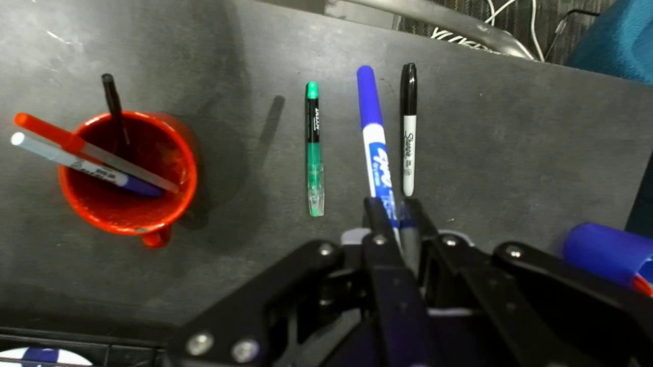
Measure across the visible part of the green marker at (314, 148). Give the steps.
True span ≈ 13.2 cm
Opposite edges: (313, 81), (316, 216)
Apparent span = √((316 − 313)² + (216 − 81)²) = 135 px
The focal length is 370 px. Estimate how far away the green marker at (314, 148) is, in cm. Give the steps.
Depth = focal length × true span ÷ apparent span = 370 × 13.2 ÷ 135 = 36.2 cm
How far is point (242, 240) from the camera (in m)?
0.381
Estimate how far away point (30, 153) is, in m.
0.324
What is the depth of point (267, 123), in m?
0.357
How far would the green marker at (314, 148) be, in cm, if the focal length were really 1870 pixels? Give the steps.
Depth = focal length × true span ÷ apparent span = 1870 × 13.2 ÷ 135 = 182.8 cm
